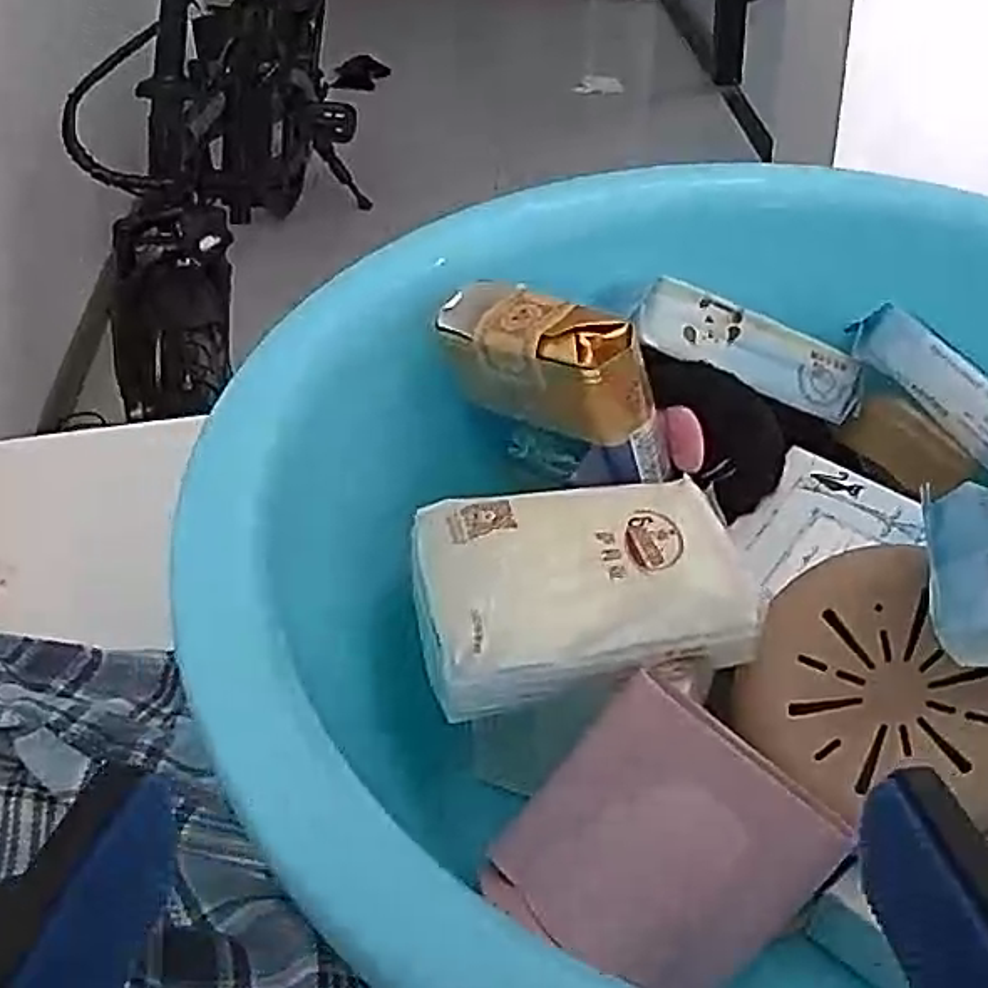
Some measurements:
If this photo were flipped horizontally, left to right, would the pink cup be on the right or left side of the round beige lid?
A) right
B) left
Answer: A
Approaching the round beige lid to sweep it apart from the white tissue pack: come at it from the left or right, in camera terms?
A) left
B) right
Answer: A
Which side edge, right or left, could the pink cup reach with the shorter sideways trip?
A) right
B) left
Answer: A
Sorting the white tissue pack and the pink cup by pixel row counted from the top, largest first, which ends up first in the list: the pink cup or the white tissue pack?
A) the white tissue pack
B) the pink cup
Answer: B
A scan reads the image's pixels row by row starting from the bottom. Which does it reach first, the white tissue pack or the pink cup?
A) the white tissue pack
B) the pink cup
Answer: B
